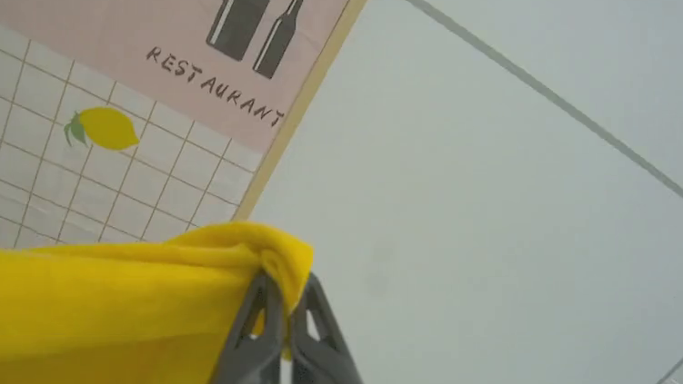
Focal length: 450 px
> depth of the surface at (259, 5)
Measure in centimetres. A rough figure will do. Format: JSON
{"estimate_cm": 52}
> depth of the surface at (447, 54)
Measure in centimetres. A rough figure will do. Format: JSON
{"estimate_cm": 78}
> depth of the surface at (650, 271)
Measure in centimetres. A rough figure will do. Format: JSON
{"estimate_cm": 105}
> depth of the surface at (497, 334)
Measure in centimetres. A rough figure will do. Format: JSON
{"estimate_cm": 102}
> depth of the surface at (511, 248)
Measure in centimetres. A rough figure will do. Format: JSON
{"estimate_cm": 94}
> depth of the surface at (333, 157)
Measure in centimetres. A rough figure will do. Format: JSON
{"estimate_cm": 79}
